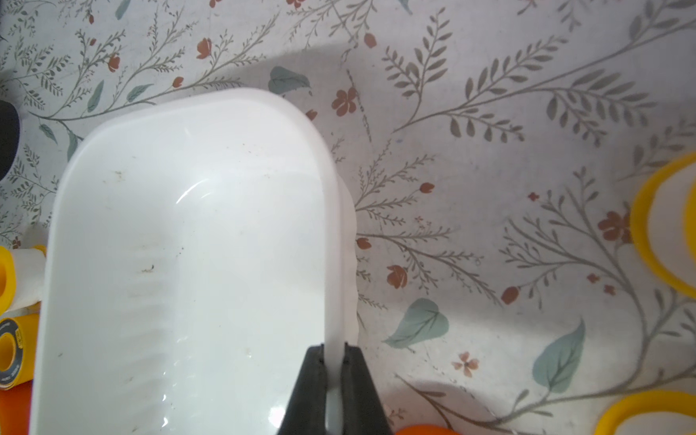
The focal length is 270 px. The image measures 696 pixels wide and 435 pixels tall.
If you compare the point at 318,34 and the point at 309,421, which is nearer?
the point at 309,421

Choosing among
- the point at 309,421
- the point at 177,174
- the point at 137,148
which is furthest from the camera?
the point at 177,174

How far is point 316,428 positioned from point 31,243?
1.170 ft

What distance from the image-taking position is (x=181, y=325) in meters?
0.18

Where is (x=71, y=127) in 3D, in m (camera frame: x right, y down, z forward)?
(-0.267, -0.081, 0.238)

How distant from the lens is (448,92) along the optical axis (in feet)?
0.48

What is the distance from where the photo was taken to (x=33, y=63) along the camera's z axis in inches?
10.45

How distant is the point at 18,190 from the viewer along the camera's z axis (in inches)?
10.13

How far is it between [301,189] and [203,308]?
0.10 m

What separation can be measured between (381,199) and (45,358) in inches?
7.74

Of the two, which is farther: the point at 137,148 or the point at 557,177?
the point at 137,148

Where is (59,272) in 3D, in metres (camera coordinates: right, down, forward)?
(-0.159, 0.028, 0.137)

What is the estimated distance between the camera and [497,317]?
0.13 meters

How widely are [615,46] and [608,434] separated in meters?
0.16

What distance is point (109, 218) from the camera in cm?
15.6

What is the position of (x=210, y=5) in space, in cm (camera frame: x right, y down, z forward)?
(-10.8, -15.4, 19.8)

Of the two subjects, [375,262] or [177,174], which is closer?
[375,262]

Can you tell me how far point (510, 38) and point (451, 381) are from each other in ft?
0.54

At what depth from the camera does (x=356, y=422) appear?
0.216 ft

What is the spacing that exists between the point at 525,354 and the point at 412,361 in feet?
0.17

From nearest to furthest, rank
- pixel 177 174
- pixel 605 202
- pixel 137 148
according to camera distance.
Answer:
pixel 605 202, pixel 137 148, pixel 177 174

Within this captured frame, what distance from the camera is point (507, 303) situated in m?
0.13

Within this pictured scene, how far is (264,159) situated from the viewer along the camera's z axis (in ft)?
0.56
